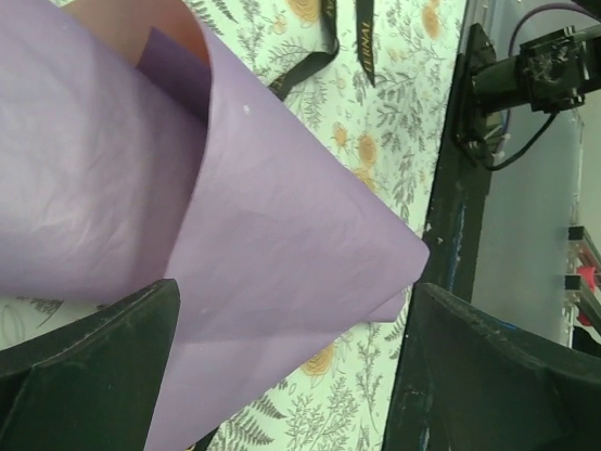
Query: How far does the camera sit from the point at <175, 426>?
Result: 7.9 in.
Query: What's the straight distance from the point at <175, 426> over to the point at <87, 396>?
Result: 5.1 in.
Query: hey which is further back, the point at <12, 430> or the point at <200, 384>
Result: The point at <200, 384>.
